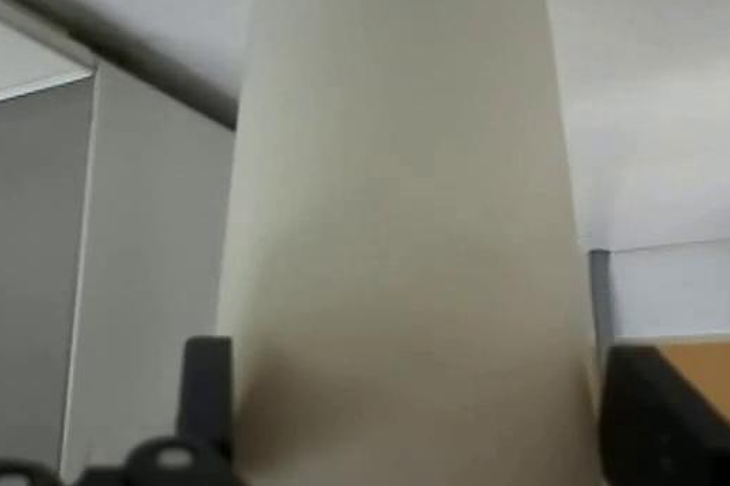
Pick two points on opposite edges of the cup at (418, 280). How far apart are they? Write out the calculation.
Physical size ≈ 6.1 cm
Edge pixels: (220, 302), (584, 263)
Apparent size = √((584 − 220)² + (302 − 263)²) = 366 px
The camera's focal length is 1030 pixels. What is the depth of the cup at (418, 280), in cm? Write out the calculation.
Depth = focal length × physical size ÷ apparent size = 1030 × 6.1 ÷ 366 = 17.2 cm
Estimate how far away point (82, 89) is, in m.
0.350
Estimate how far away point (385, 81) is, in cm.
16.9
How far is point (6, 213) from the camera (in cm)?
36.0
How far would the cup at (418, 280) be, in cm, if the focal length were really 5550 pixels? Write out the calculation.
Depth = focal length × physical size ÷ apparent size = 5550 × 6.1 ÷ 366 = 92.5 cm
